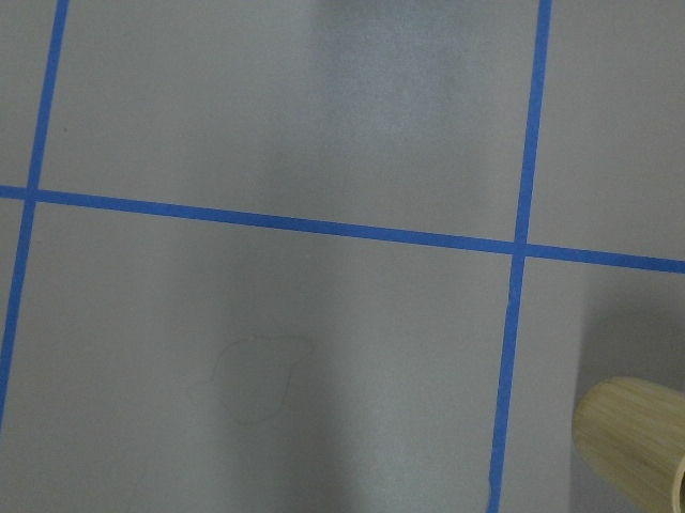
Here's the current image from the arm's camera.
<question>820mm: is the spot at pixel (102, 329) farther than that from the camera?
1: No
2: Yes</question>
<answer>1</answer>
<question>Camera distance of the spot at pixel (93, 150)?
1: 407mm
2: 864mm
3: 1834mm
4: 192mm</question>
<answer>1</answer>
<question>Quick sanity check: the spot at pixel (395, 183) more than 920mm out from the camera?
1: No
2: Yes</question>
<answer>1</answer>
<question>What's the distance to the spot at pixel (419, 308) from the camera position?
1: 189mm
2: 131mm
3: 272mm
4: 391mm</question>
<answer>4</answer>
